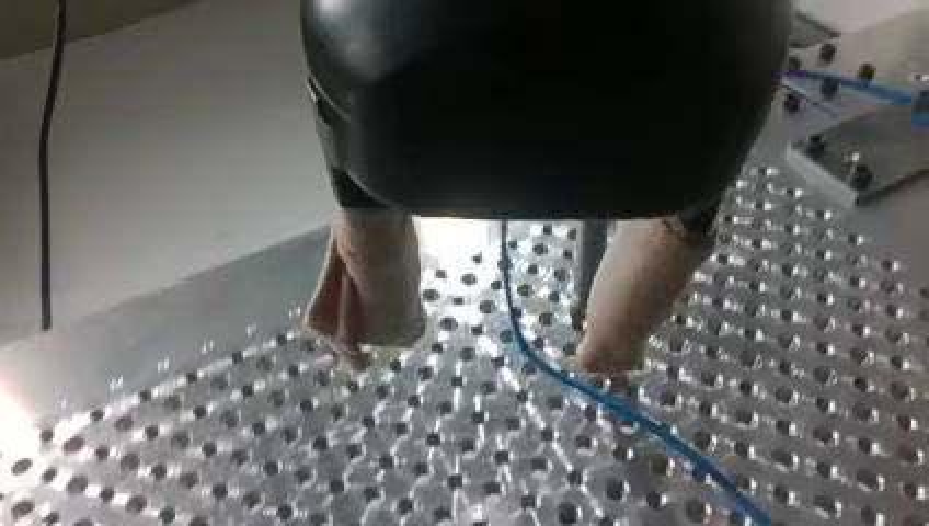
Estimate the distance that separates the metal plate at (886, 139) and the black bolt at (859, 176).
4.4 cm
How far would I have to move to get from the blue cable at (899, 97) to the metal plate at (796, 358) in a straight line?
20.8 cm
